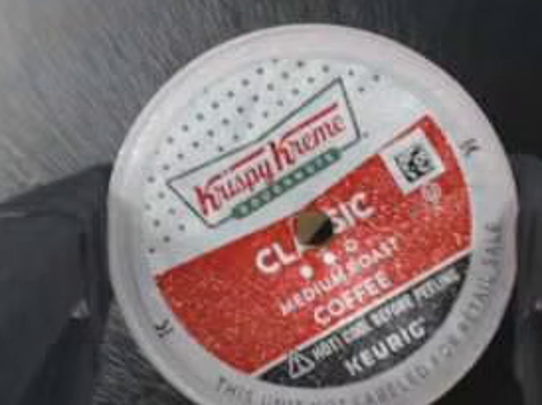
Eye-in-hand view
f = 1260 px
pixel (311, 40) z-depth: 122 mm.
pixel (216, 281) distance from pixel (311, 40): 25 mm.
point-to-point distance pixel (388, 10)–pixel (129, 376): 70 mm.
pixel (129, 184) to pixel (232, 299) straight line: 15 mm.
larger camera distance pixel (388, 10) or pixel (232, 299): Pixel (388, 10).
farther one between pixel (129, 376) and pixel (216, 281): Pixel (129, 376).
